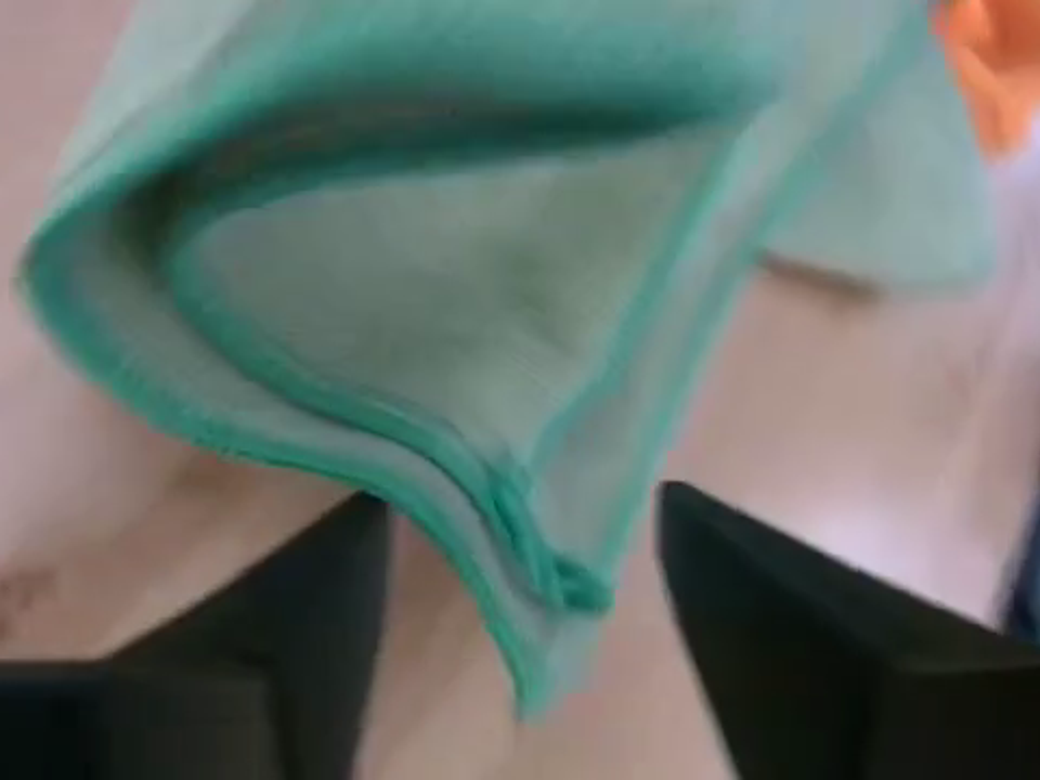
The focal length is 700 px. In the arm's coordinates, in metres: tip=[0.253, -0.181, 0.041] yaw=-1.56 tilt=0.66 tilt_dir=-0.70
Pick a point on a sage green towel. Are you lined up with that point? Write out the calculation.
Sage green towel: at (419, 213)
Spot straight below the gripper: (406, 510)
Error right in the image ~ 0.003 m
Error up in the image ~ 0.070 m
Image right, in the arm's axes = (cos(yaw), sin(yaw)) = (cos(-1.56), sin(-1.56)) = (0.011, -1.000)
Image up, in the arm's axes = (-sin(yaw), cos(yaw)) = (1.000, 0.011)
Move = error right * image right + error up * image up = 0.003 * (0.011, -1.000) + 0.070 * (1.000, 0.011) = (0.070, -0.002) m
Goal = tip + move = (0.253, -0.181) + (0.070, -0.002) = (0.323, -0.183) m
Length of the move = sqrt(0.070**2 + (-0.002)**2) = 0.070 m
Lined up (within 0.02 m)? 0.070 >= 0.02, so no
